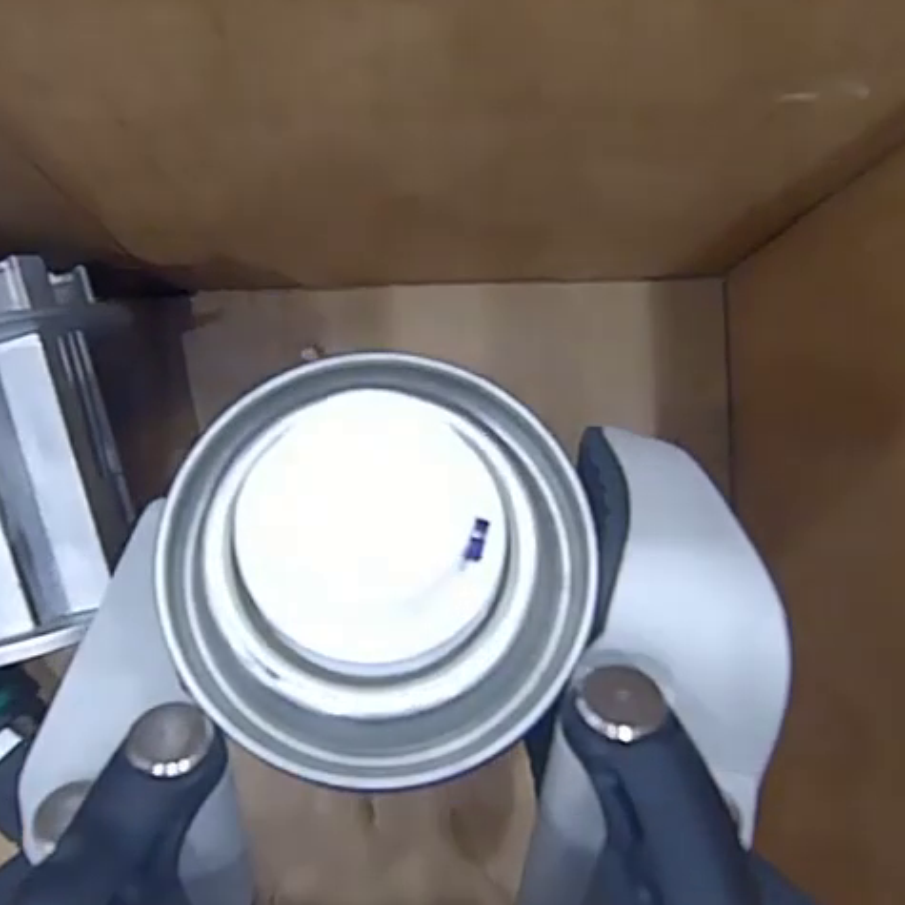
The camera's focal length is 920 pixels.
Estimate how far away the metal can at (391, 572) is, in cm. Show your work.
Actual size ≈ 4.4 cm
Opposite edges: (161, 544), (594, 598)
Size in the image = √((594 - 161)² + (598 - 544)²) = 436 px
Depth = focal length · actual size / size in the image = 920 · 4.4 / 436 = 9.3 cm
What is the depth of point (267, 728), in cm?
8.8
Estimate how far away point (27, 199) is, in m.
0.135
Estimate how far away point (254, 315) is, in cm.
18.9
